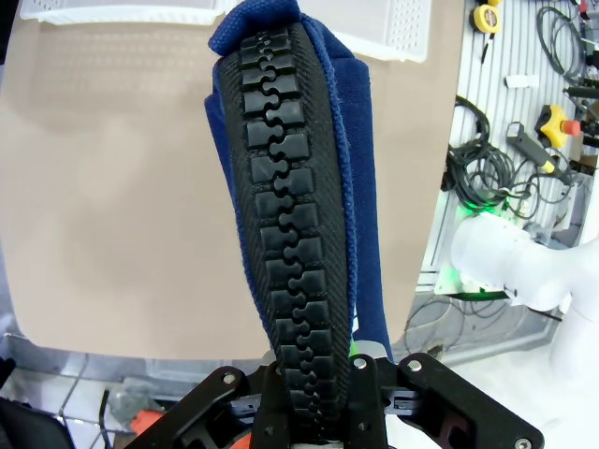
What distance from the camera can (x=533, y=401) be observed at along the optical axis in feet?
5.115

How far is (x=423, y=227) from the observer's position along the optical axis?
0.475 meters

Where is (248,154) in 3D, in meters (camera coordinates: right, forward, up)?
(-0.011, 0.071, 0.016)

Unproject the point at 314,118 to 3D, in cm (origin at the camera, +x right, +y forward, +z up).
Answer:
(0.3, 6.8, 2.3)

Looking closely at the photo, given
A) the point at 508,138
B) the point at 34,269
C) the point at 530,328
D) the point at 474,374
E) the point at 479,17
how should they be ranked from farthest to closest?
the point at 530,328 > the point at 474,374 > the point at 508,138 > the point at 479,17 > the point at 34,269

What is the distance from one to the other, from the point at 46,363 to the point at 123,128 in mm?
1606

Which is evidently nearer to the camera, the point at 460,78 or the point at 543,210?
the point at 460,78

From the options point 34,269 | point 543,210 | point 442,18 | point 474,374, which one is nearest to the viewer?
point 34,269

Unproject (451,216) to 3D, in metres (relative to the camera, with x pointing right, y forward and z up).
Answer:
(0.306, 0.649, 0.028)

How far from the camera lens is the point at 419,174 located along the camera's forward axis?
0.447 m

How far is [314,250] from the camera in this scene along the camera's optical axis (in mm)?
74

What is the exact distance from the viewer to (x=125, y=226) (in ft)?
1.180

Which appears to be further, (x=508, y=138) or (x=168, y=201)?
(x=508, y=138)

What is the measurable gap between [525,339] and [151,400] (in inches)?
100.27

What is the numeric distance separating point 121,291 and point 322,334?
0.382 meters

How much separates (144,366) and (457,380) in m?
1.618

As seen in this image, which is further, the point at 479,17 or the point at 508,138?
the point at 508,138

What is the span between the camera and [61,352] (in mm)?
1255

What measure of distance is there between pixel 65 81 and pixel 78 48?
4.1 cm

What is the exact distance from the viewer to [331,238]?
0.244ft

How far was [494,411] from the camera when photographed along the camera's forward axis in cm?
7.8

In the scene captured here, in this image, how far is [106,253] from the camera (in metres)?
0.360

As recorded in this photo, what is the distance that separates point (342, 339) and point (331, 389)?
1.6cm
